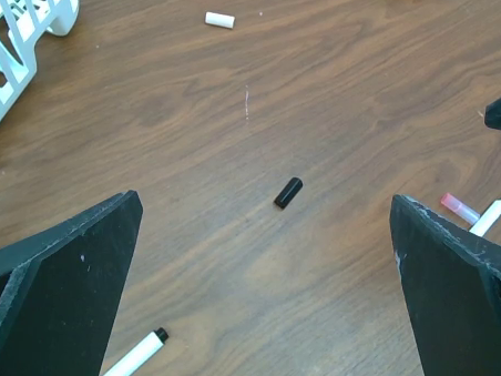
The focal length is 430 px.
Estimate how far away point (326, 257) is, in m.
0.39
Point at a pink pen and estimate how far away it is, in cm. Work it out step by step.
Pixel: (449, 201)
Edge pixels: (443, 196), (477, 220)
Size in the image = √((477 - 443)² + (220 - 196)²) = 42 px
Real size ≈ 4.2 cm
Distance = focal length × real size / size in the image = 430 × 4.2 / 42 = 43.0 cm
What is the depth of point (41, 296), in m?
0.09
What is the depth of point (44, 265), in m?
0.09
